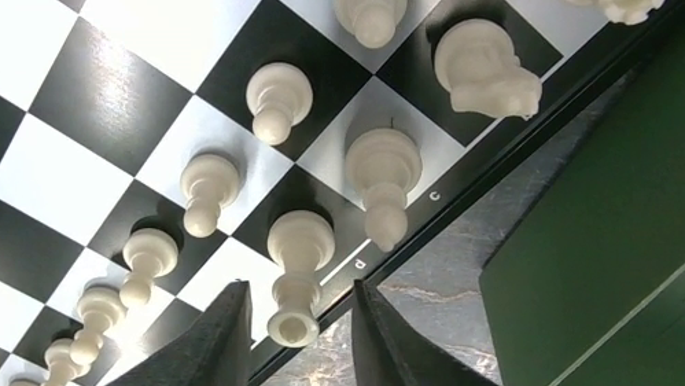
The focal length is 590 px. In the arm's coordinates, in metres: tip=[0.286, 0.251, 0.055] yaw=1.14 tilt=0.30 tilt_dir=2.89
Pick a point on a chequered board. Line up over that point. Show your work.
Chequered board: at (2, 47)
Spot straight below the gripper: (301, 296)
Offset right in the picture ≈ -0.072 m
Offset up in the picture ≈ 0.055 m
Picture right, in the arm's axes = (cos(yaw), sin(yaw)) = (cos(1.14), sin(1.14)) = (0.418, 0.909)
Picture up, in the arm's axes = (-sin(yaw), cos(yaw)) = (-0.909, 0.418)
Move = offset right × picture right + offset up × picture up = -0.072 × (0.418, 0.909) + 0.055 × (-0.909, 0.418) = (-0.080, -0.042) m
New position = tip + move = (0.286, 0.251) + (-0.080, -0.042) = (0.206, 0.209) m
Distance to move = √((-0.080)² + (-0.042)²) = 0.090 m
Lined up to begin with (within 0.02 m)? 0.090 ≥ 0.02, so no
